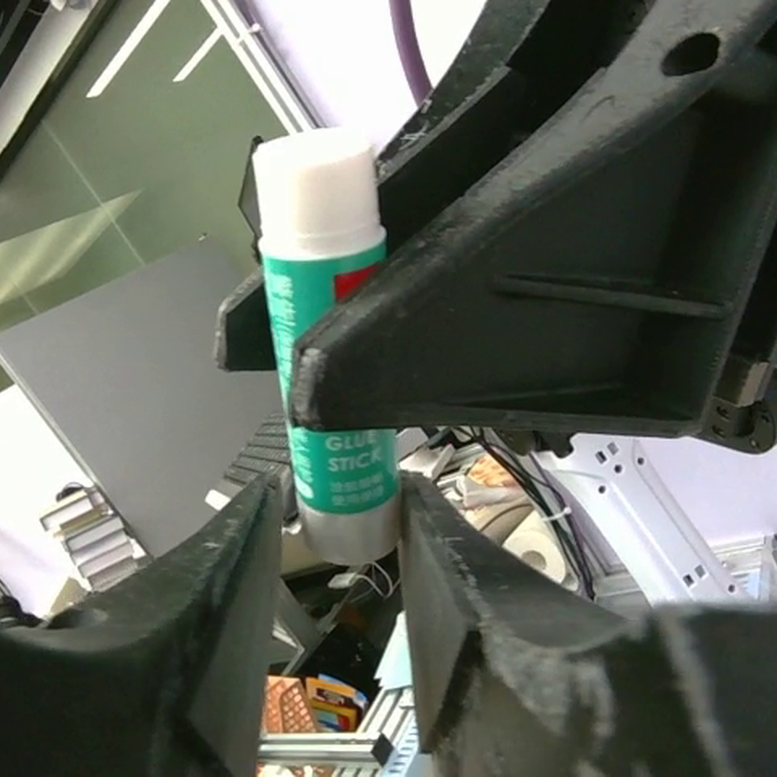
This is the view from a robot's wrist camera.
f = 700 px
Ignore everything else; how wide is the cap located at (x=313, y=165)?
0.018 m
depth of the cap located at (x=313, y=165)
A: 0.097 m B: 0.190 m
A
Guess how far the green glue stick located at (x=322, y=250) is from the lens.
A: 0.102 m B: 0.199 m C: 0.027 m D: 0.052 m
A
